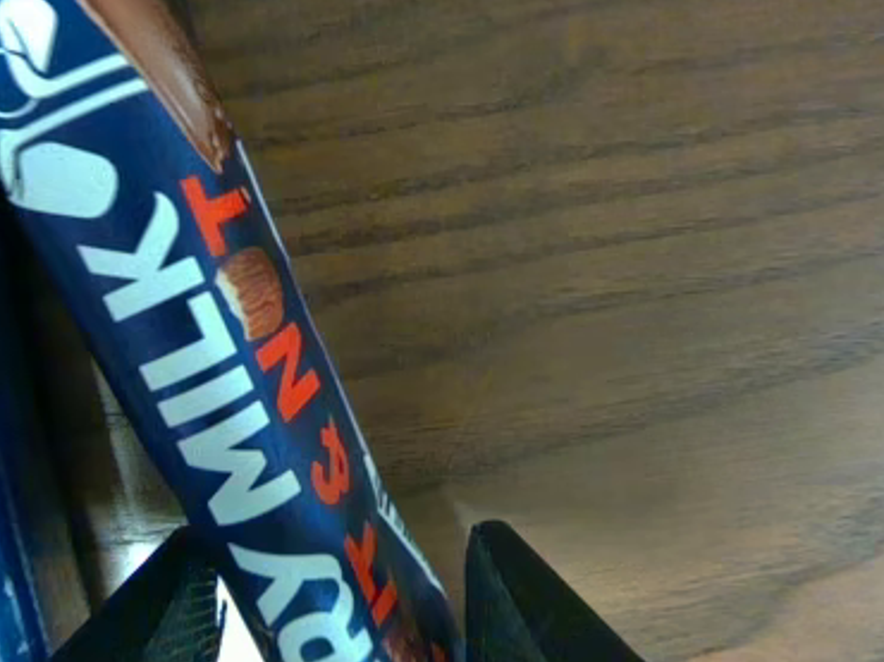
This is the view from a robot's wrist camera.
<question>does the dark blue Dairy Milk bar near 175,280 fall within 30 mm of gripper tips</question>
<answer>no</answer>
